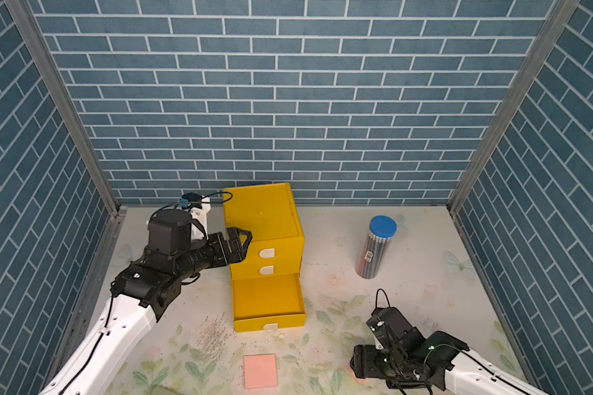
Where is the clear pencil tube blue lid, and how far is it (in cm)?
(382, 227), 91.9 cm
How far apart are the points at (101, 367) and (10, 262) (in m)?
0.495
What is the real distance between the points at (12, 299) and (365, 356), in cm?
76.7
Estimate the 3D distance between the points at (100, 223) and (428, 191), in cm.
112.2
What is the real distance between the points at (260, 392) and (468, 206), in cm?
91.1
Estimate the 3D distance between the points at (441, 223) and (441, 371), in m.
0.770
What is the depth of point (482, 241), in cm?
112.7
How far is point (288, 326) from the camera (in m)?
0.924
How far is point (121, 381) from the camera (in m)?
0.859
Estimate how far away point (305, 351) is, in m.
0.914
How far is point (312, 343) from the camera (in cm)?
92.6
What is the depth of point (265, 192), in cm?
96.1
